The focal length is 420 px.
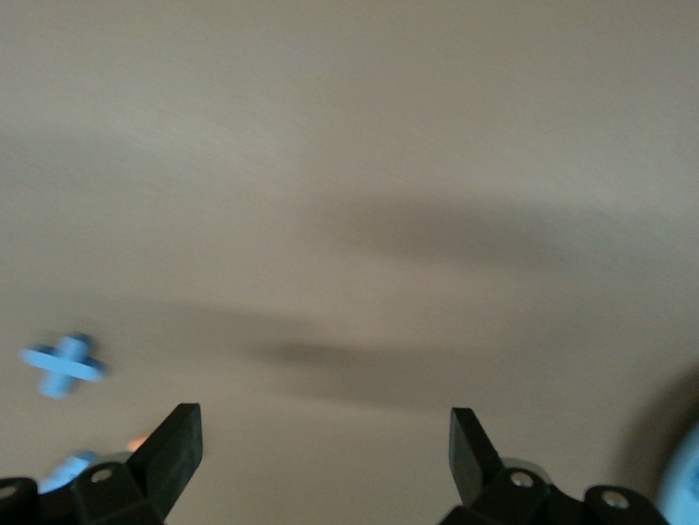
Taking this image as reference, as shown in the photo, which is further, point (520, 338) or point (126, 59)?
point (520, 338)

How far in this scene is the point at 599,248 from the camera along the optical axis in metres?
0.226

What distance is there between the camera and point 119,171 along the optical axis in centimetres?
21.4

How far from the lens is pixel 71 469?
239mm

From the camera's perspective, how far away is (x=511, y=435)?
0.810ft

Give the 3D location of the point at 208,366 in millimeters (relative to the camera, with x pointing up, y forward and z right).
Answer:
(-55, 235, -81)

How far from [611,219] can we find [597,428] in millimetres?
123

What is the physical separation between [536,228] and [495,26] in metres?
0.102

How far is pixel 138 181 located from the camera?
0.215m

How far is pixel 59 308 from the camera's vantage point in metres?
0.228

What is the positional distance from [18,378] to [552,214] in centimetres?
30.6

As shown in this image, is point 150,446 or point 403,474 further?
point 403,474

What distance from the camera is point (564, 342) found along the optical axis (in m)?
0.236

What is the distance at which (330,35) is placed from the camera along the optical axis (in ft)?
0.668

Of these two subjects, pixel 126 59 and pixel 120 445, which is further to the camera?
pixel 120 445

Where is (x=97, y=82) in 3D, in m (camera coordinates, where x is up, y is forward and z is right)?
(0.090, 0.206, -0.125)

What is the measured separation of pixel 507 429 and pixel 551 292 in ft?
0.276
